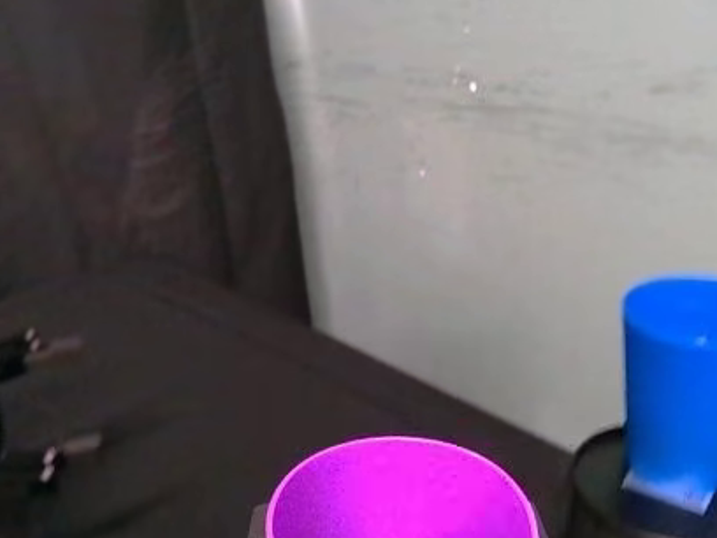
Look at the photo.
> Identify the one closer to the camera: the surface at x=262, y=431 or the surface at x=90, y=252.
surface at x=262, y=431
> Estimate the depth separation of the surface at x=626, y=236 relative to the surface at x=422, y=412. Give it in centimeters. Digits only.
16.2
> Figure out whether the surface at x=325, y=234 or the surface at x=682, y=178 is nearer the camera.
surface at x=682, y=178
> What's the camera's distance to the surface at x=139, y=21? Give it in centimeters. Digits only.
80.6
